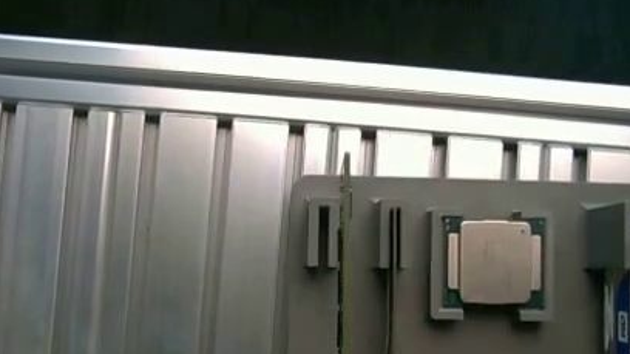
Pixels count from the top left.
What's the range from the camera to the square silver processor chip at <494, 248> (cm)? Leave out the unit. 31.4
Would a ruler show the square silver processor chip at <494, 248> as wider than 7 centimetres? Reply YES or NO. NO
